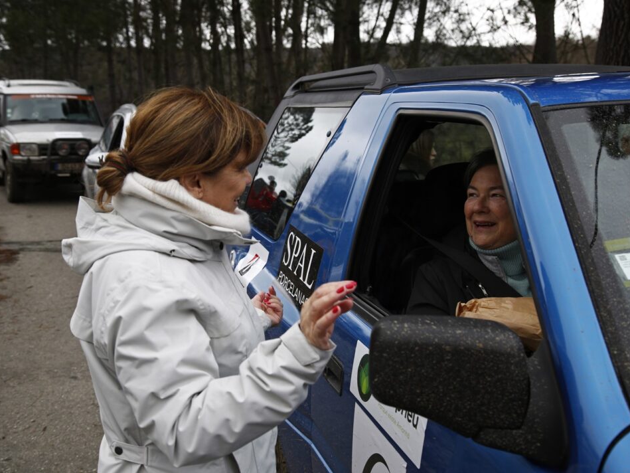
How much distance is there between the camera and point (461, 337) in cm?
120

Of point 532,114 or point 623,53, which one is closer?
point 532,114

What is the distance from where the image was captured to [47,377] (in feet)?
16.0

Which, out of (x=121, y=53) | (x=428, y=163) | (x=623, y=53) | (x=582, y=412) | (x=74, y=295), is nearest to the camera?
(x=582, y=412)

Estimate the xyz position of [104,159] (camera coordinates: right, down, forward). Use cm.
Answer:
(-55, -20, 173)

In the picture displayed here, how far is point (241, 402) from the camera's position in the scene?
4.39ft

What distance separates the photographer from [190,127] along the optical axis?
5.22ft

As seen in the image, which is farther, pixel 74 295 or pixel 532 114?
pixel 74 295

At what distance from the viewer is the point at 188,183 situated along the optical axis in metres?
1.62

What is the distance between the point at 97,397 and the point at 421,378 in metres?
0.92

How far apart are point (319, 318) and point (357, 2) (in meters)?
9.98

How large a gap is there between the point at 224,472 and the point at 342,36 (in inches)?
417

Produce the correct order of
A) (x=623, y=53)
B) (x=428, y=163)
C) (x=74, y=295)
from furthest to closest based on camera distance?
(x=74, y=295) → (x=623, y=53) → (x=428, y=163)

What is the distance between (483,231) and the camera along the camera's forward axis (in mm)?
2393

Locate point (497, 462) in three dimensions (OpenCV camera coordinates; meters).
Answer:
(0.37, 0.46, 1.35)

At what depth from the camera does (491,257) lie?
2.34 metres

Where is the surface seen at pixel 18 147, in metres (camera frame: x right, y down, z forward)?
(-5.34, -1.61, 11.90)

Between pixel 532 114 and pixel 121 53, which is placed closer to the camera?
pixel 532 114

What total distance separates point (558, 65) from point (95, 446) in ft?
10.7

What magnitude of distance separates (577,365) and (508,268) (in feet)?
3.68

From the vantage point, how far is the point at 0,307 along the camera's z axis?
256 inches

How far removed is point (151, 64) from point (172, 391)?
121ft

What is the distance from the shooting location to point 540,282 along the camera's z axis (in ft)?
4.44
